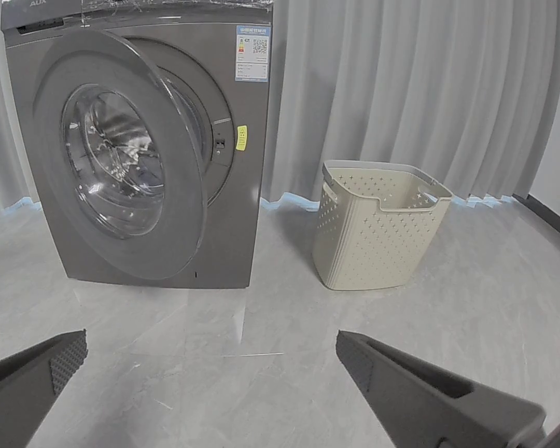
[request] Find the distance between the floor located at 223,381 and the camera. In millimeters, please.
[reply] Roughly 583 millimeters from the viewpoint.
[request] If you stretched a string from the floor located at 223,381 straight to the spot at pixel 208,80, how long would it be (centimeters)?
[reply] They're about 67.0 centimeters apart.
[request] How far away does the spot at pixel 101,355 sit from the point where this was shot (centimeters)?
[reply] Approximately 54.4 centimeters.
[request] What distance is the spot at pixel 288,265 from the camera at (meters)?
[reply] 0.966 meters from the camera.
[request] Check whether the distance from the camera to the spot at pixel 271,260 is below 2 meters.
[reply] Yes.
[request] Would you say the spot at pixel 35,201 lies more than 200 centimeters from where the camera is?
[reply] No.
